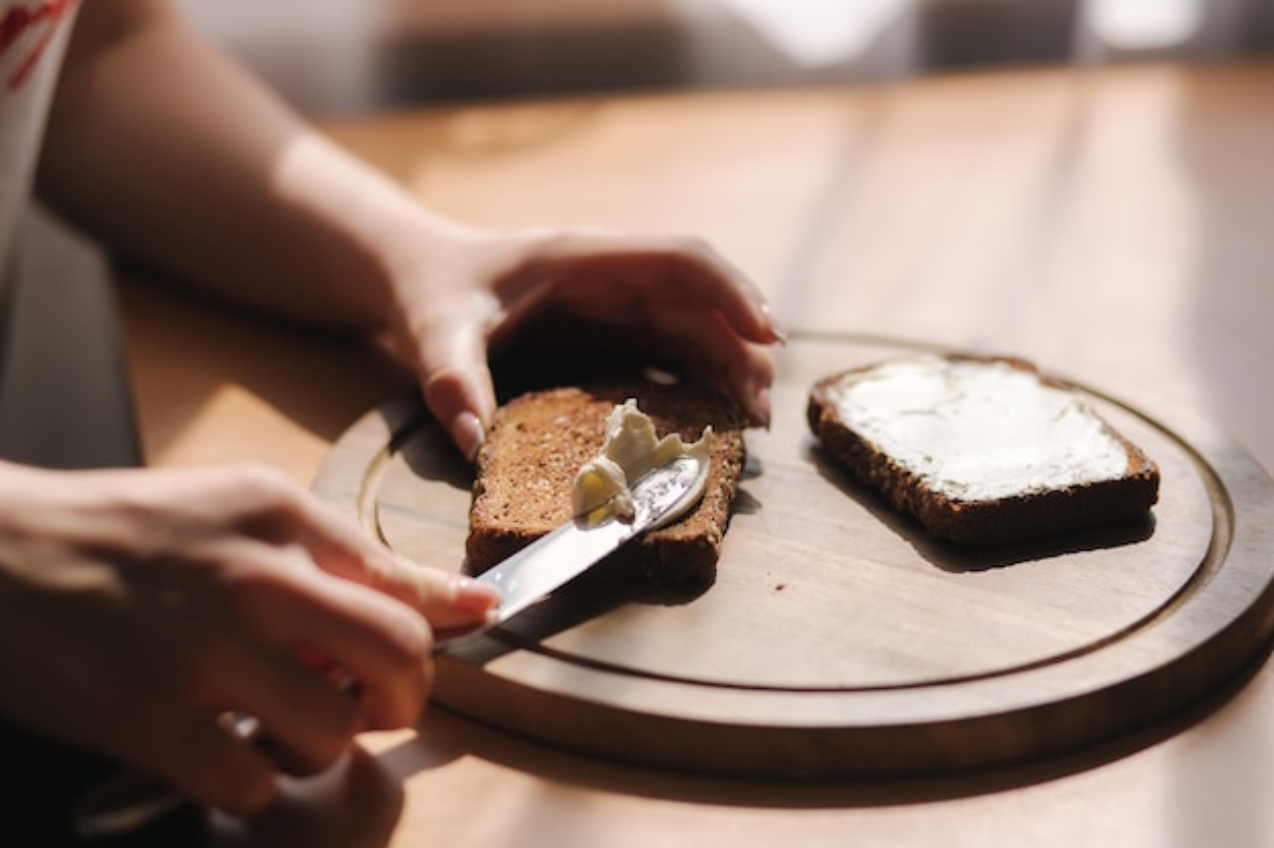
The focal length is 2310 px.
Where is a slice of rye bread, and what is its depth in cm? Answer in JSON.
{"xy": [998, 454], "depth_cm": 69.2}
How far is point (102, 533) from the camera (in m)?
0.571
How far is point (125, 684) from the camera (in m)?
0.558
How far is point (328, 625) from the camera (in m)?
0.570
